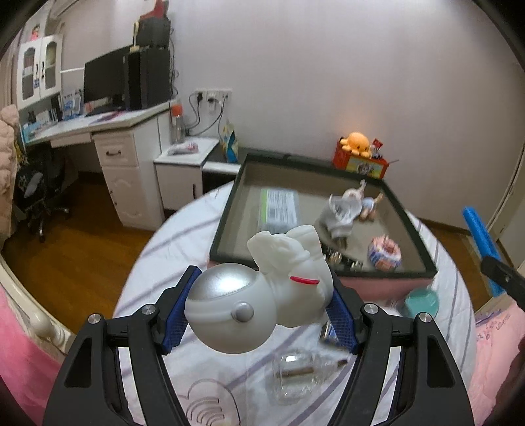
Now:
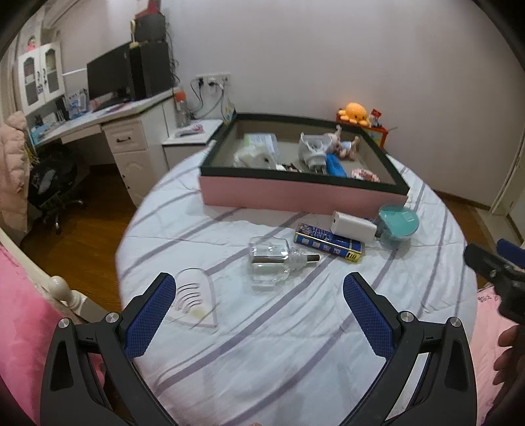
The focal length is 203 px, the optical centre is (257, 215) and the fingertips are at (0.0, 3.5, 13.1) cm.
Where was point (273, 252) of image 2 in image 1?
[301, 363]
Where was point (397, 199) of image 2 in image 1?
[423, 283]
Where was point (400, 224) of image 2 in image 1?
[424, 309]
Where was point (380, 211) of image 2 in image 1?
[406, 298]
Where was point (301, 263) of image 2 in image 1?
[330, 371]
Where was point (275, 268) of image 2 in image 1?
[303, 378]
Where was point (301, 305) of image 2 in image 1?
[328, 410]
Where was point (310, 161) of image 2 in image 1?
[335, 230]
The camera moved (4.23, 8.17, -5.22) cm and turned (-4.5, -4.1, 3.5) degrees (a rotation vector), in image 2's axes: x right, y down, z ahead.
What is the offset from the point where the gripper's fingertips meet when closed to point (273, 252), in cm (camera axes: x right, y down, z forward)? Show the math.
Match in image 1: (301, 363)
Lens distortion: too large to triangulate
Depth: about 20.4 cm
Right of the camera = (x - centre x) * depth / focal length = (273 - 257) * 20.4 / 203 = 1.6 cm
Down from the camera = (y - centre y) * depth / focal length = (252 - 215) * 20.4 / 203 = 3.7 cm
From the fingertips = (right, down, depth) - fingertips = (1.6, 3.7, 20.4) - (0.0, 3.5, 13.1) = (1.6, 0.2, 7.3) cm
Between the fingers? no
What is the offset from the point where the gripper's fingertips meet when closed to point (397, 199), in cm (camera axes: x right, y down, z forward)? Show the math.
Match in image 1: (423, 283)
Lens distortion: too large to triangulate
Depth: about 22.4 cm
Right of the camera: about 18.8 cm
Down from the camera: about -2.2 cm
From the fingertips = (right, down, depth) - fingertips = (18.8, -2.2, 22.4) - (0.0, 3.5, 13.1) = (18.8, -5.7, 9.3) cm
Between the fingers? no
